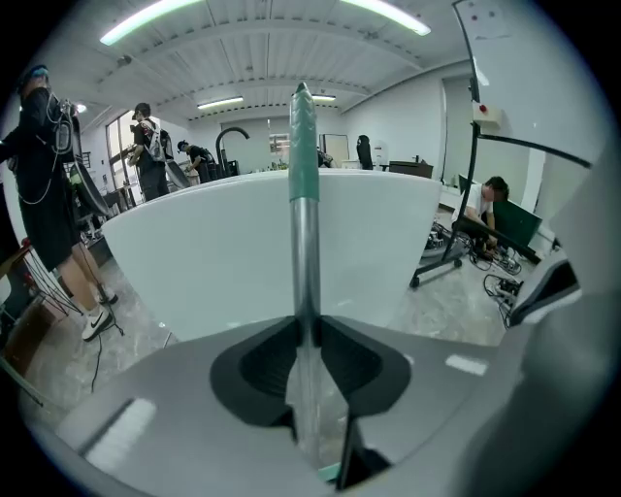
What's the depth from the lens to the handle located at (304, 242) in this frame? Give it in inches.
Approx. 3.9 inches.
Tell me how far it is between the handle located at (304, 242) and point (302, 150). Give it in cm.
Approx. 6.7 centimeters.
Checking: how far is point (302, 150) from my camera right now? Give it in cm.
Approx. 9.4 centimeters.
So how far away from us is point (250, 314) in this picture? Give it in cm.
Approx. 24.7 centimeters.
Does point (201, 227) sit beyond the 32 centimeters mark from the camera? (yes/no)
No.
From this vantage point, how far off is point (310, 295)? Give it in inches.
Approx. 3.9 inches.
